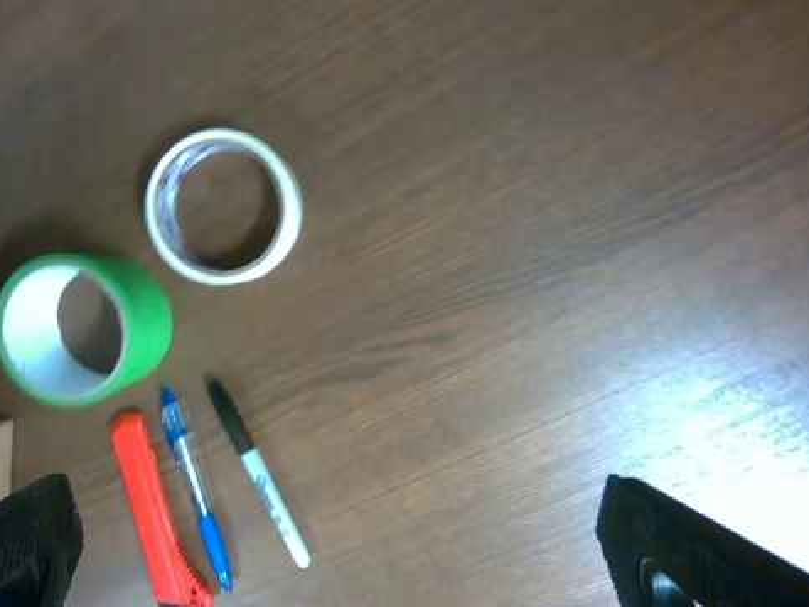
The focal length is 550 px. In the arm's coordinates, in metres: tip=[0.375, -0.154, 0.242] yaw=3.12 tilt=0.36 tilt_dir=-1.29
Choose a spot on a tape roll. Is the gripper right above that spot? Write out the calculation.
Tape roll: at (54, 378)
Going straight down, the gripper lands at: (390, 323)
Offset right in the picture ≈ -0.208 m
Offset up in the picture ≈ -0.036 m
Picture right, in the arm's axes = (cos(yaw), sin(yaw)) = (cos(3.12), sin(3.12)) = (-1.000, 0.022)
Picture up, in the arm's axes = (-sin(yaw), cos(yaw)) = (-0.022, -1.000)
Move = offset right × picture right + offset up × picture up = -0.208 × (-1.000, 0.022) + (-0.036) × (-0.022, -1.000) = (0.209, 0.031) m
New position = tip + move = (0.375, -0.154) + (0.209, 0.031) = (0.584, -0.123) m
Length of the move = √(0.209² + 0.031²) = 0.211 m
Lined up (within 0.02 m)? 0.211 ≥ 0.02, so no
